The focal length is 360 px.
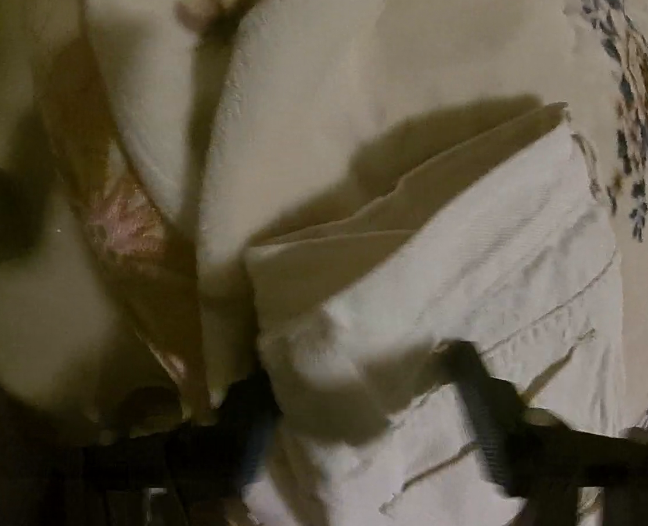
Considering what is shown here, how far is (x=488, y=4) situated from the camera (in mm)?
100

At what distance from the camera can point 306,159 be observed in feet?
0.307

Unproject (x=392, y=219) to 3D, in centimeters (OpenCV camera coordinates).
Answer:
(1.7, -1.1, 9.0)

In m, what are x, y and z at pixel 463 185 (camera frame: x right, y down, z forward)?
(0.037, -0.021, 0.090)

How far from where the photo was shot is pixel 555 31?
112 millimetres

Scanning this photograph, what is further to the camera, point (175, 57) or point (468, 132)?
point (468, 132)

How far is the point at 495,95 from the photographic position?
0.354 feet

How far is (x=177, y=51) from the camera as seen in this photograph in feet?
0.250

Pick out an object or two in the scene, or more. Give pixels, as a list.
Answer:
- pants (455,268)

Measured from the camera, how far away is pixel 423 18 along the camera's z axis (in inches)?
3.78

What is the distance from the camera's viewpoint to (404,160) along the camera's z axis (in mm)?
104

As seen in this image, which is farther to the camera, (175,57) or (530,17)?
(530,17)

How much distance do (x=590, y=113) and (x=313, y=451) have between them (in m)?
0.183

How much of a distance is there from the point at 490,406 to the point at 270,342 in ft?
0.181

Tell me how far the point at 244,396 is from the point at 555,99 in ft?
0.521

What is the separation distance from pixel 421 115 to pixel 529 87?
5.5 cm

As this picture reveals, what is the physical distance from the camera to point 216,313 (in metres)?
0.092
